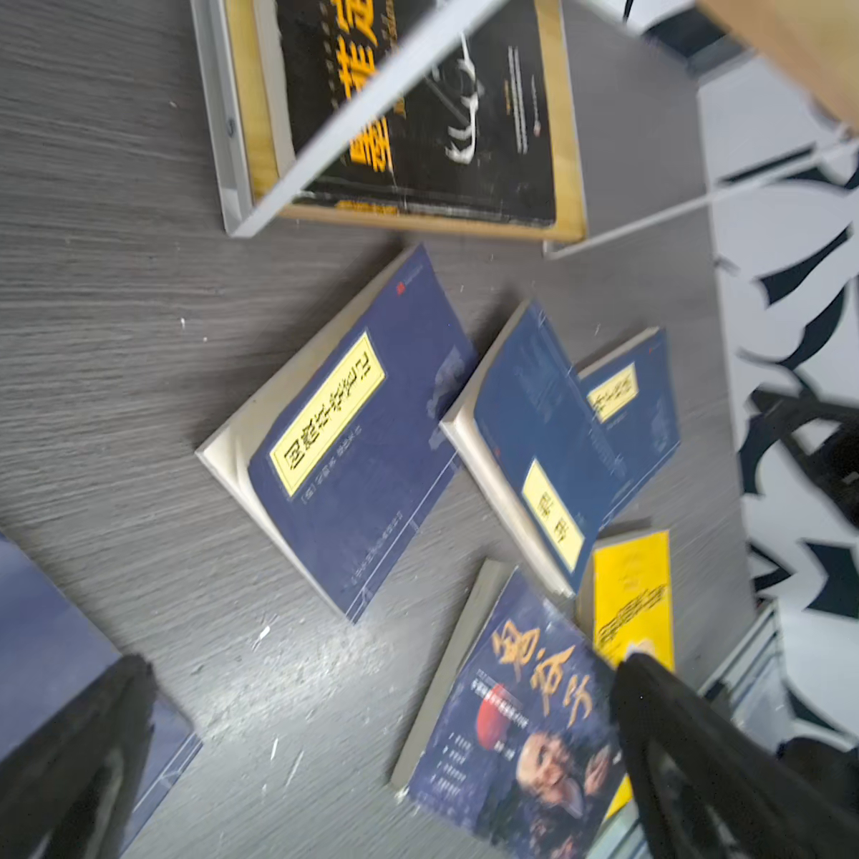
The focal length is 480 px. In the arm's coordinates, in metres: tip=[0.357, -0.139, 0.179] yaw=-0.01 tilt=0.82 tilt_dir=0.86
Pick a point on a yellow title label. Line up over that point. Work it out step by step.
Yellow title label: at (356, 377)
Spot straight below the gripper: (175, 564)
Gap right in the image ≈ 0.089 m
Gap up in the image ≈ 0.092 m
Image right, in the arm's axes = (cos(yaw), sin(yaw)) = (cos(-0.01), sin(-0.01)) = (1.000, -0.010)
Image up, in the arm's axes = (-sin(yaw), cos(yaw)) = (0.010, 1.000)
Move = gap right × image right + gap up × image up = 0.089 × (1.000, -0.010) + 0.092 × (0.010, 1.000) = (0.090, 0.091) m
Target = tip + move = (0.357, -0.139) + (0.090, 0.091) = (0.447, -0.048) m
Length of the move = √(0.090² + 0.091²) = 0.128 m
Already lined up (within 0.02 m)? 0.128 ≥ 0.02, so no
